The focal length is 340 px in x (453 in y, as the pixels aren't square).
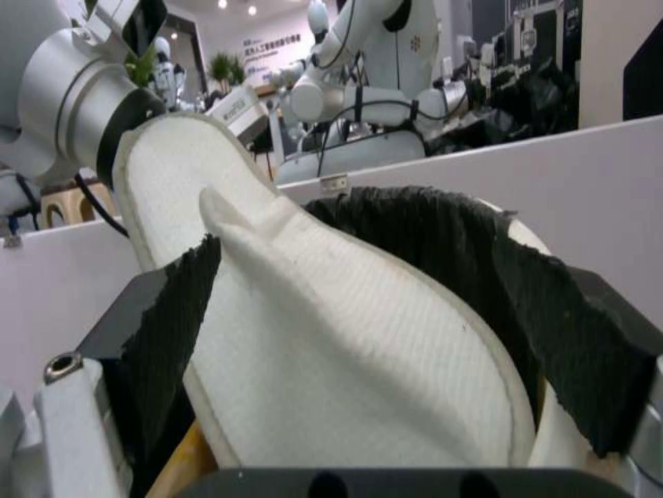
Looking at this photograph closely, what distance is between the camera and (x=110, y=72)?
0.262m

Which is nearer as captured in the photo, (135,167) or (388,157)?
(135,167)

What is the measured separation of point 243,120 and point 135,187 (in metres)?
0.102

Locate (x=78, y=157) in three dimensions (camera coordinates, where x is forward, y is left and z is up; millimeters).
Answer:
(262, 199, 54)

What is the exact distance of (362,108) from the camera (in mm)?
934

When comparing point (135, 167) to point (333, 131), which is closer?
point (135, 167)

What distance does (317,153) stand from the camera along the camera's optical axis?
3.646ft

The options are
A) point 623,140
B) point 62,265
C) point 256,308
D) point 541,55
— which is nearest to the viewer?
point 256,308

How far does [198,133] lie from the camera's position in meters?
0.241

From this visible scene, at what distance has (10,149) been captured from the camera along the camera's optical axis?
0.259 metres

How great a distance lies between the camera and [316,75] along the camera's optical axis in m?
0.934

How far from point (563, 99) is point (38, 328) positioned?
202.1 centimetres

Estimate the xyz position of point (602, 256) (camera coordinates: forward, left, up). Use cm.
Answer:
(48.1, -38.9, -0.8)

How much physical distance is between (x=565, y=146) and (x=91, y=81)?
0.542m

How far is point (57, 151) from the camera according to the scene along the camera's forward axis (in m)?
0.258

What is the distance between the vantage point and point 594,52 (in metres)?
1.269

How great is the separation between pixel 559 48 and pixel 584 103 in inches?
23.85
